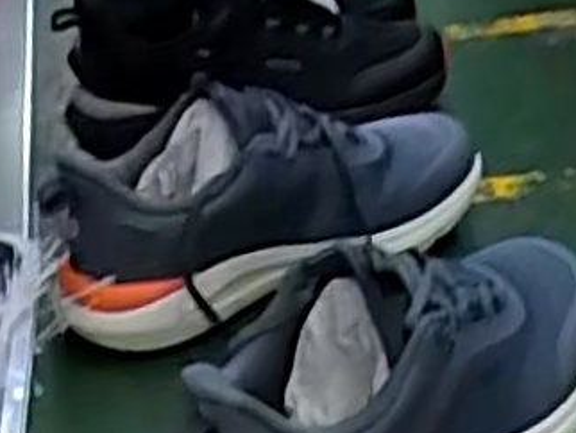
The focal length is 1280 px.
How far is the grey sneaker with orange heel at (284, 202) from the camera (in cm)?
85.5
